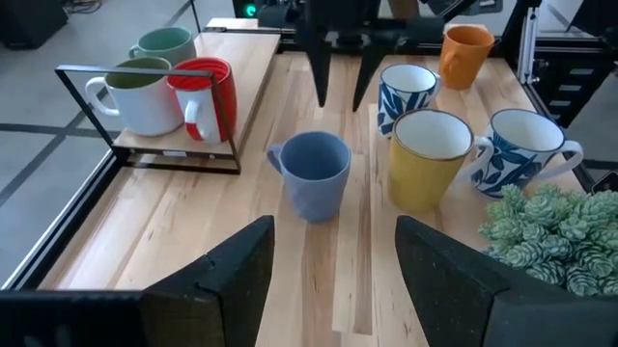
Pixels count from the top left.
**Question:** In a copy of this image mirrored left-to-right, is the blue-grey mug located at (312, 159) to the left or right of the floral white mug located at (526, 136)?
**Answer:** Right

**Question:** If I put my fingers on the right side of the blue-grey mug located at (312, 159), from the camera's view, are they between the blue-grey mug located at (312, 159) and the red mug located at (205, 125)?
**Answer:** No

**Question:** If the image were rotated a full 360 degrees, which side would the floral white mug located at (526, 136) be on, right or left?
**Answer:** Right

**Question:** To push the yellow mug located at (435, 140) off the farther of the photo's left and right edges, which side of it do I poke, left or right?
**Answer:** Right

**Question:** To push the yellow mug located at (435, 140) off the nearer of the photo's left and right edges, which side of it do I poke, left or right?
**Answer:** Left

